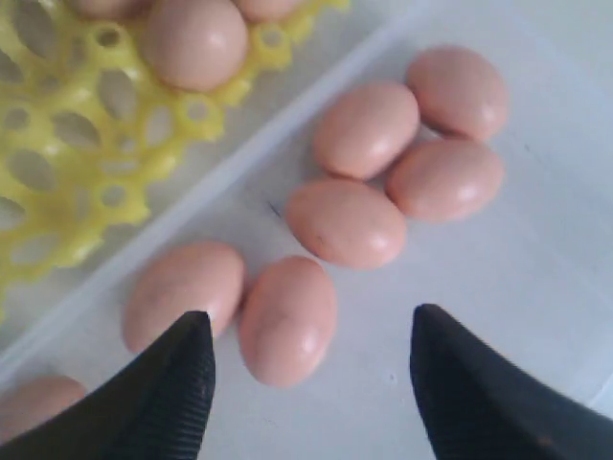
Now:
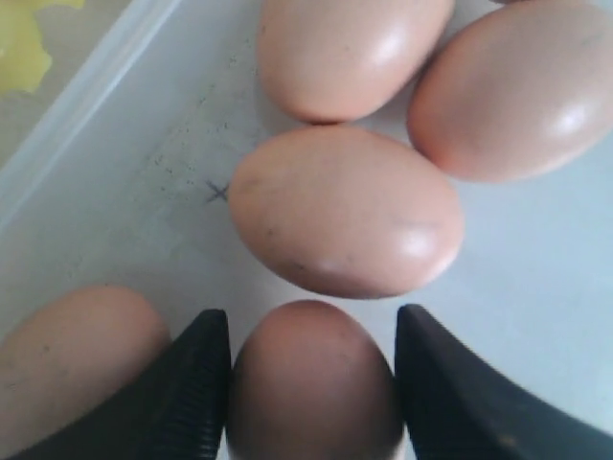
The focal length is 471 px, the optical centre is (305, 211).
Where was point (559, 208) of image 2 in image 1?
[470, 251]
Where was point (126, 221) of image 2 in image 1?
[220, 214]
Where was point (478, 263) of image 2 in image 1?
[418, 275]
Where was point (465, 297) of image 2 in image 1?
[408, 294]
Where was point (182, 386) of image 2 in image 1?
on the gripper
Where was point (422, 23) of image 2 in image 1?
[398, 135]
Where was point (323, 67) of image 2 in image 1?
[346, 147]
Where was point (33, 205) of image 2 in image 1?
[171, 196]
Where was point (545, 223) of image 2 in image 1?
[460, 258]
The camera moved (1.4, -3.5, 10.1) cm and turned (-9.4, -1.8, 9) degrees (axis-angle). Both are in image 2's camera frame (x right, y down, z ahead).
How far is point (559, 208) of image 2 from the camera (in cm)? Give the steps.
In image 1: (470, 251)
Lens distortion: small
With the camera's turn undone = (470, 251) rotated by (9.4, 1.8, -9) degrees = (486, 146)
Parallax in x = 486 - 559 = -73 px
Pixels from centre = 486 - 305 = 181 px
Depth = (focal length * move right - pixels from centre * move ahead) / parallax = (471 * 1.4 - 181 * 10.1) / (-73) = (659.4 - 1828.1) / (-73) = -1168.7 / (-73) = 16.0 cm
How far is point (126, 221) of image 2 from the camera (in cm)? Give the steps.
In image 1: (220, 214)
Lens distortion: small
With the camera's turn undone = (220, 214) rotated by (9.4, 1.8, -9) degrees = (230, 149)
Parallax in x = 230 - 126 = 104 px
Pixels from centre = 230 - 305 = -75 px
Depth = (focal length * move right - pixels from centre * move ahead) / parallax = (471 * 1.4 - (-75) * 10.1) / 104 = (659.4 - (-757.5)) / 104 = 1416.9 / 104 = 13.6 cm
